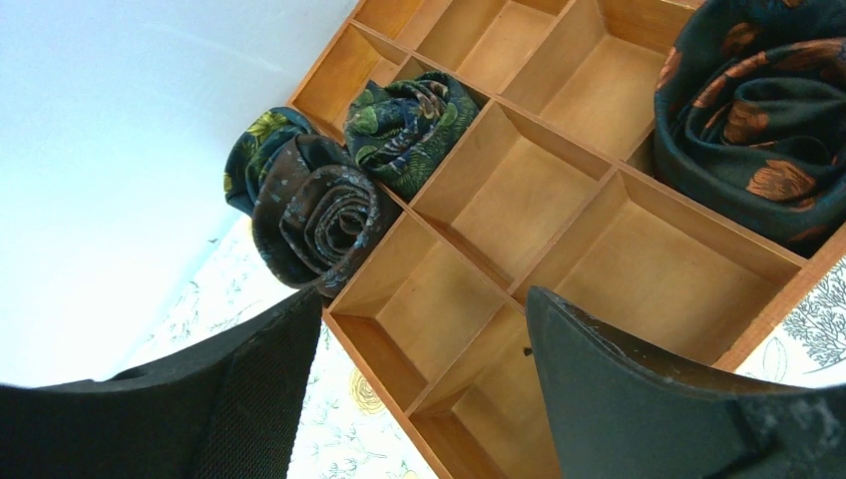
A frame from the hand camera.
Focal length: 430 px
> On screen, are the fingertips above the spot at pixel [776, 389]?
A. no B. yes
B
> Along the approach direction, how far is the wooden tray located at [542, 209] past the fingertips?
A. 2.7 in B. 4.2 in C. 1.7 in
B
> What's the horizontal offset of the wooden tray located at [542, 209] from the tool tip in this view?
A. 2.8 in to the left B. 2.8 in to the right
B
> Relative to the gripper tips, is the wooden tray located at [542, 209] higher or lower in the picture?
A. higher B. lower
A
